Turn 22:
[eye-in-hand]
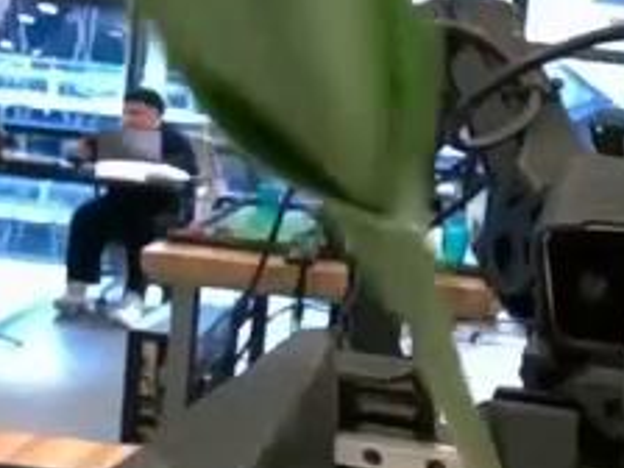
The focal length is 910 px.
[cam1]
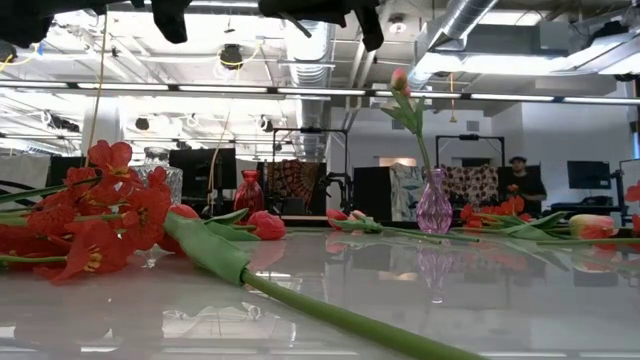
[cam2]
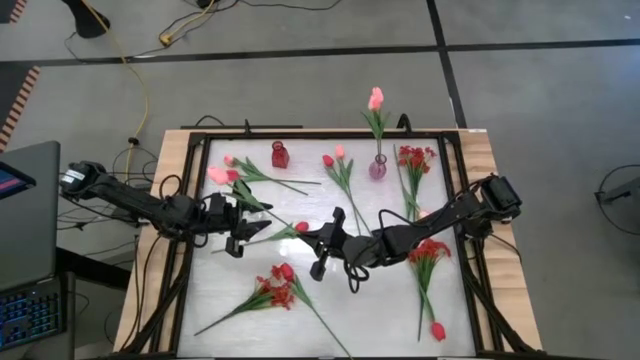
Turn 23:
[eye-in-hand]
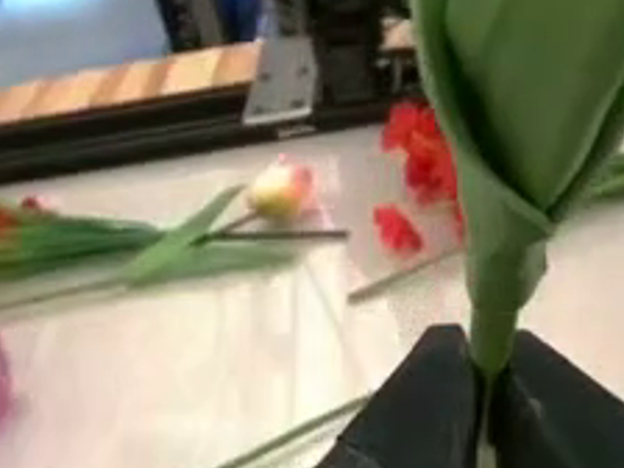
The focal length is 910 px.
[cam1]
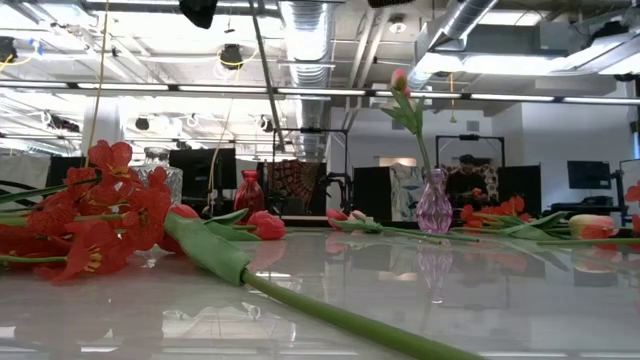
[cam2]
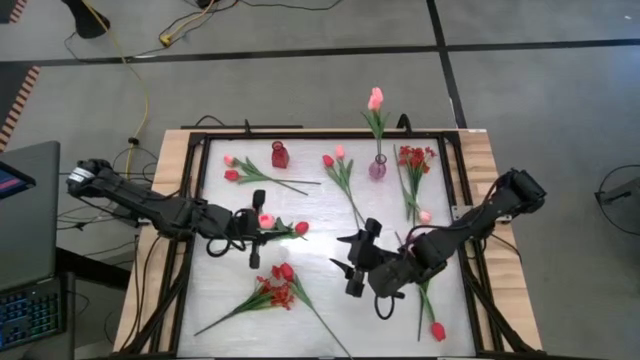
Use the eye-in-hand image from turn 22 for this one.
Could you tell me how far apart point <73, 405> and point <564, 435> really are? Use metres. 3.28 meters
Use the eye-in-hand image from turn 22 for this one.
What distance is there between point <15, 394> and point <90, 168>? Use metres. 1.15 meters
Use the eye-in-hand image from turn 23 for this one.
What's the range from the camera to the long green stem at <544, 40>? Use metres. 0.08 meters
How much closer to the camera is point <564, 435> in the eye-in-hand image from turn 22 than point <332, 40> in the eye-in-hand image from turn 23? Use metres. 0.42 meters
